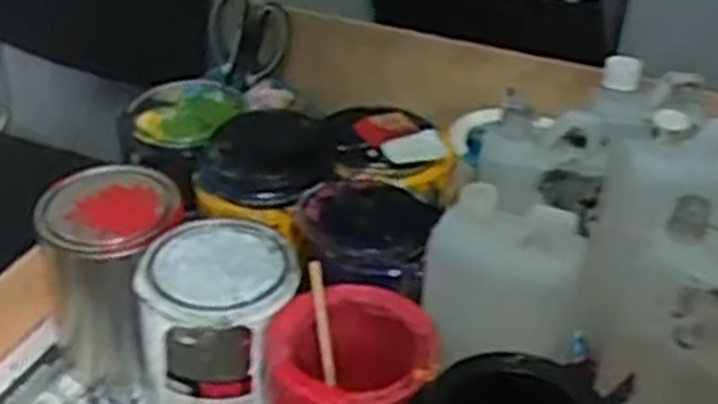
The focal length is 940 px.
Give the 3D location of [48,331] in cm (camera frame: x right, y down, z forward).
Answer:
(-25.5, 10.7, 76.4)

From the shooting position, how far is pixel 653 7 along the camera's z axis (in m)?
1.069

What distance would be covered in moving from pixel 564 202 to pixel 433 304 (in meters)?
0.159

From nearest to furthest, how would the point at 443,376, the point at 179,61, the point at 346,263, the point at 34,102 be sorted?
the point at 443,376, the point at 346,263, the point at 179,61, the point at 34,102

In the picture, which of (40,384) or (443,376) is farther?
(40,384)

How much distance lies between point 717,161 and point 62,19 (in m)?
0.744

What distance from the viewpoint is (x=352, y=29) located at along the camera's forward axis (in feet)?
2.849

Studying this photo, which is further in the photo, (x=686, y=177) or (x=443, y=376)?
(x=686, y=177)

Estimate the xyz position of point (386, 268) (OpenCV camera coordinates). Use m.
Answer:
(0.019, 0.047, 0.667)

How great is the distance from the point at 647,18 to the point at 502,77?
1.134ft

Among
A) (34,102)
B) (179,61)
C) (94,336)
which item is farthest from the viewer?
(34,102)

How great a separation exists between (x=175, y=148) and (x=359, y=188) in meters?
0.168

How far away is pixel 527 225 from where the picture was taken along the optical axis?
0.612 meters

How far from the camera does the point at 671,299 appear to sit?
0.620 meters

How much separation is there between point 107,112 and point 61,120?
0.267 ft

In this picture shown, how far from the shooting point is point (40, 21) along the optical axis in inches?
43.24

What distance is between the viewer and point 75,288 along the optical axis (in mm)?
710

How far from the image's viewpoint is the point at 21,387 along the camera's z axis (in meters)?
0.737

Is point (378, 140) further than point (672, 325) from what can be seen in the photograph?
Yes

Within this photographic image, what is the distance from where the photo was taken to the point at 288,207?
72.0 centimetres

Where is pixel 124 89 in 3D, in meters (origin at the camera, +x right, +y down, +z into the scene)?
(-0.281, -0.134, 1.111)

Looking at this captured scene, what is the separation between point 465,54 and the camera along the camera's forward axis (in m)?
0.839

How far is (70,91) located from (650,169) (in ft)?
2.465
